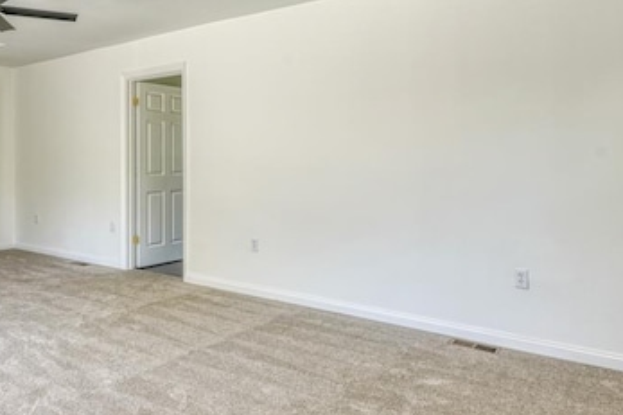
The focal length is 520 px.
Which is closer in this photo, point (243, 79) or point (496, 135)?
point (496, 135)

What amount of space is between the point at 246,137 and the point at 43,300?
2.23 metres

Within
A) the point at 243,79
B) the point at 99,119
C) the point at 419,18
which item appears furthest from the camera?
the point at 99,119

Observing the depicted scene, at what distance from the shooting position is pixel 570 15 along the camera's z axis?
3297 mm

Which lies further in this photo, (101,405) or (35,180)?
(35,180)

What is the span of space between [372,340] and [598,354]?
1.28 metres

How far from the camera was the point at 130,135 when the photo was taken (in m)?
5.42

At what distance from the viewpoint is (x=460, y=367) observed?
3.26m

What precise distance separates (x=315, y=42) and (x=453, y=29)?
1.08 m

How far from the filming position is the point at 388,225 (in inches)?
157

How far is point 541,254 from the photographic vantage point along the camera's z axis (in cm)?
349

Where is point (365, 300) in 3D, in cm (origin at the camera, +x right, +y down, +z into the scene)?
(37, 69, 413)

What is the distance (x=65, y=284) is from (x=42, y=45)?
2628 mm

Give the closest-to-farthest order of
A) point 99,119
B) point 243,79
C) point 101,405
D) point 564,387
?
1. point 101,405
2. point 564,387
3. point 243,79
4. point 99,119

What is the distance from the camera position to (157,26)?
4.70 m

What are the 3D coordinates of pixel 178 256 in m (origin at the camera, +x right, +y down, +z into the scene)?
(-1.62, 0.57, 6.17)

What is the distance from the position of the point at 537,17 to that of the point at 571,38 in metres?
0.24

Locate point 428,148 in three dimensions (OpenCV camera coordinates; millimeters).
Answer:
(788, -429, 3789)

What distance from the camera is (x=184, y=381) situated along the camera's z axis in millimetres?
2849

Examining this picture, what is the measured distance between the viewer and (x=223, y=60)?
4672 mm

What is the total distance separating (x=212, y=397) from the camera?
2.68 m

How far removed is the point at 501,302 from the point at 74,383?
2.65 metres

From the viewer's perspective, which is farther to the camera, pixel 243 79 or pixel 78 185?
pixel 78 185
